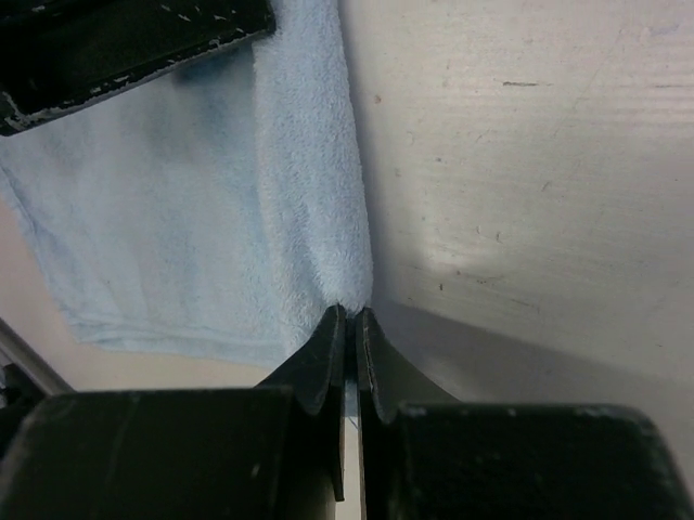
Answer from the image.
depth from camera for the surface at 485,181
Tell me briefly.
Roughly 13.1 centimeters.
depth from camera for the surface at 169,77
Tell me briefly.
Roughly 18.9 centimeters.
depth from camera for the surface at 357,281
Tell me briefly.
Roughly 15.1 centimeters.
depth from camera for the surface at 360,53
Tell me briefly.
Roughly 14.9 centimeters.
